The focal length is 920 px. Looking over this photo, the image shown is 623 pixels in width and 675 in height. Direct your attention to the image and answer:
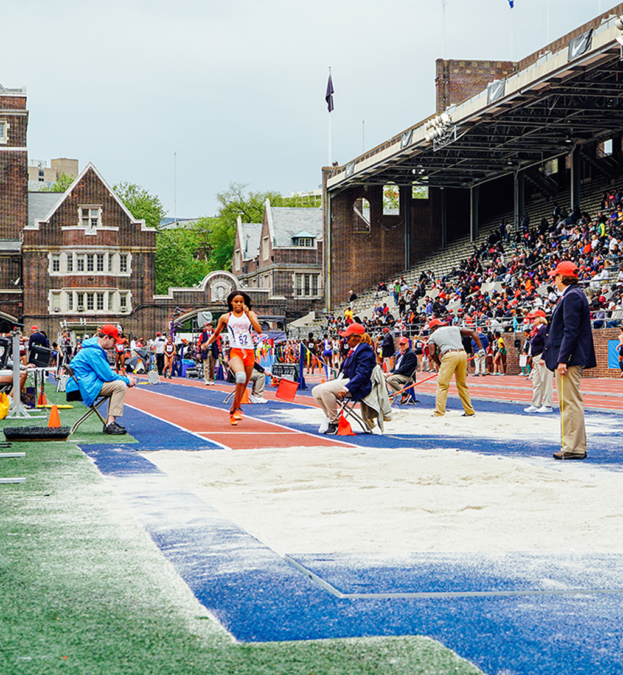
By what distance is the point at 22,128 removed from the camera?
73375 mm

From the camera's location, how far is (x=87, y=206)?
2704 inches

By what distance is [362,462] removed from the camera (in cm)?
904

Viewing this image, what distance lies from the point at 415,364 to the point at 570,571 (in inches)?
638

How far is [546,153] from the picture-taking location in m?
50.8

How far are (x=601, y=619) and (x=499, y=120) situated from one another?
4149 centimetres

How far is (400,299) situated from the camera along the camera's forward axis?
51.5 meters

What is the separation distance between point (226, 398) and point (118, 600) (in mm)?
16665

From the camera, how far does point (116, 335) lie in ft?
40.2

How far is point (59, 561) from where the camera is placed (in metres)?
4.76

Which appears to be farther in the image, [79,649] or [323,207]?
[323,207]

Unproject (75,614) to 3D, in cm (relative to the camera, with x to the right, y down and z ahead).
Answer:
(-98, 114, 378)

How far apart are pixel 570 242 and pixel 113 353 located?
90.4 ft

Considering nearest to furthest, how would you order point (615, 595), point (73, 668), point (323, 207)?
point (73, 668), point (615, 595), point (323, 207)

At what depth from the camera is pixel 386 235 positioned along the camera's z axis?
6456cm

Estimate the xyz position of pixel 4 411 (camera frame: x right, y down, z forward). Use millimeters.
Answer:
(-5123, 1244, 15281)

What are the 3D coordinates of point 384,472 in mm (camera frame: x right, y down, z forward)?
(667, 1226, 8328)

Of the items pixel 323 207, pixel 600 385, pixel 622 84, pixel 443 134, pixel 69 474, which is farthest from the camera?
pixel 323 207

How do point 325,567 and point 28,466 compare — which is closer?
point 325,567

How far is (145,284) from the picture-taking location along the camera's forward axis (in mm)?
68312

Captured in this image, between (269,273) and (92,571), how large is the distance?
69.2 meters

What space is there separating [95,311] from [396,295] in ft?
79.8

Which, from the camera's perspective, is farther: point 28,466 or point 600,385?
point 600,385
